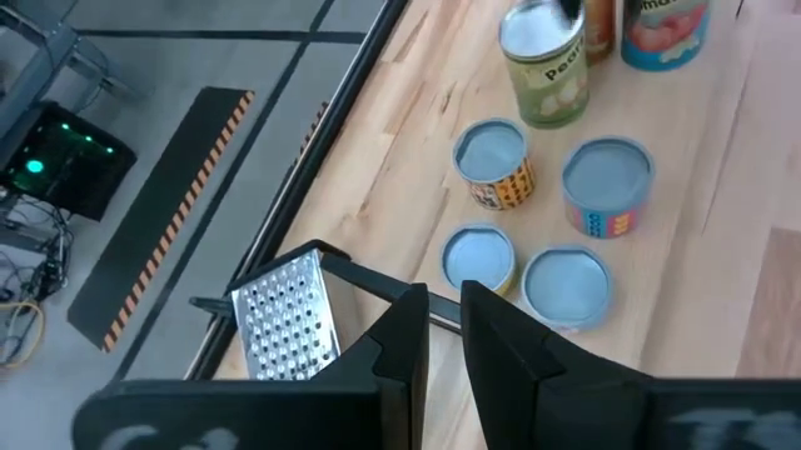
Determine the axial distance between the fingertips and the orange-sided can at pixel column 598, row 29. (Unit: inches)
12.5 inches
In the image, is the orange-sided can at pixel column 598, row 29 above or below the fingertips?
above
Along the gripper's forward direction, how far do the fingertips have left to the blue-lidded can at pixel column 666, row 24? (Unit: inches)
10.5 inches
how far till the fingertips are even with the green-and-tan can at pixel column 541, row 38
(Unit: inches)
10.1 inches
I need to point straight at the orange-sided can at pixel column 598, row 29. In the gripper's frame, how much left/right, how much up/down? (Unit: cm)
right by 16.9 centimeters, up by 10.3 centimeters
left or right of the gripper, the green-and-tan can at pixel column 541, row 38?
right
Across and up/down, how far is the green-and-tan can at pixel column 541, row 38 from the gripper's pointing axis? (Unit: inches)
right by 3.8 inches, up by 3.5 inches
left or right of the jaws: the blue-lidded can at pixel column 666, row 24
right
